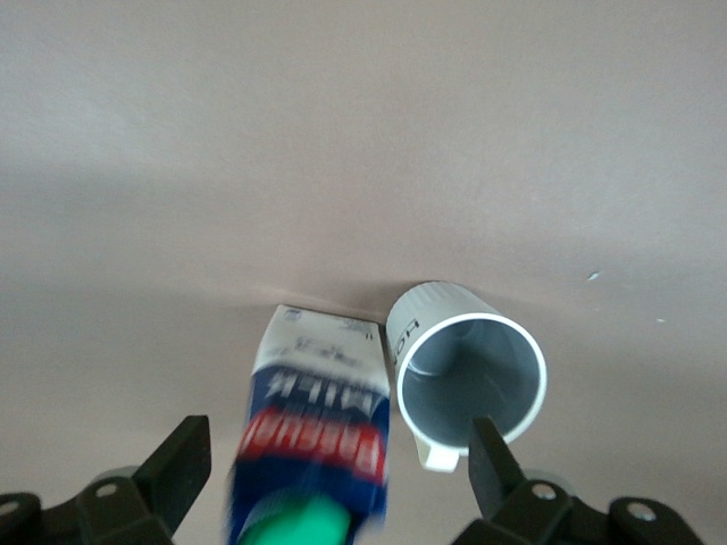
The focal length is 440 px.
**How far apart are the point at (22,396) and the table at (342,136) in real space, point to point, in inches? Round it. Write "N/A" for anything that's not in the picture.**
around 12 inches

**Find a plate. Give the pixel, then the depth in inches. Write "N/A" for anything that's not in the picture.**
N/A

**How far away from the viewer does the point at (473,165) sit, in inches? Round it.**
around 12 inches

**Can the camera see the cup right now? Reply YES or NO.**
YES

